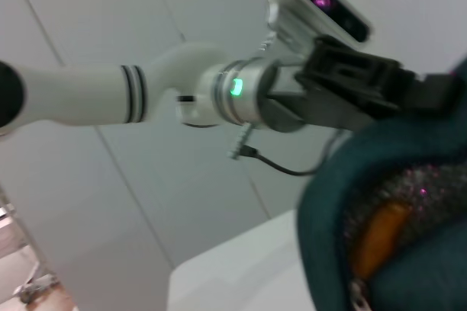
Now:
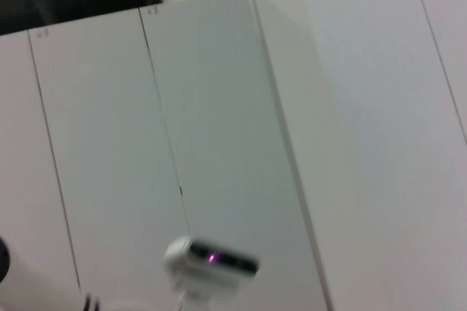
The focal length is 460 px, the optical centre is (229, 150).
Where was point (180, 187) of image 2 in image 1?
[178, 29]
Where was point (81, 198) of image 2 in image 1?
[81, 62]
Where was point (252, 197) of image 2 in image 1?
[255, 22]
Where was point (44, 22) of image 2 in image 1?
out of view
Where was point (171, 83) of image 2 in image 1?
out of view
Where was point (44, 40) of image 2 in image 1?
out of view
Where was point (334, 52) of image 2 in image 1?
out of view
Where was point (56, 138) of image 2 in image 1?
[35, 4]
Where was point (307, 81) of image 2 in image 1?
out of view
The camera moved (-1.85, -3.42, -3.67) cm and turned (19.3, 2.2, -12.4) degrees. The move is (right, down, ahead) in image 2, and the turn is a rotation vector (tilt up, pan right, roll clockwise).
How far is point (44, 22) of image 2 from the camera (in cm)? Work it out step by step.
Same point in image 1: out of view, so can't triangulate
Estimated depth: about 408.9 cm
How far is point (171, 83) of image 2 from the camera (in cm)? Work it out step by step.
Same point in image 1: out of view, so can't triangulate
Estimated depth: about 142.7 cm
